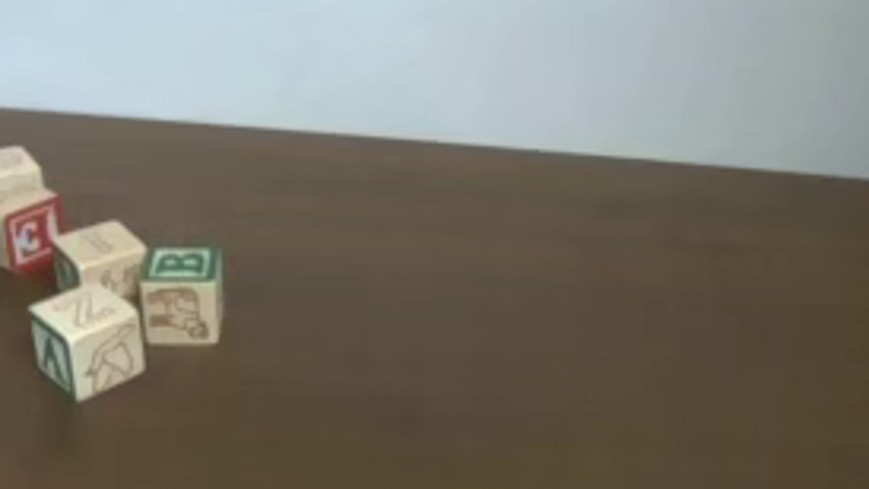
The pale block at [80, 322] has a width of 4.2 cm.
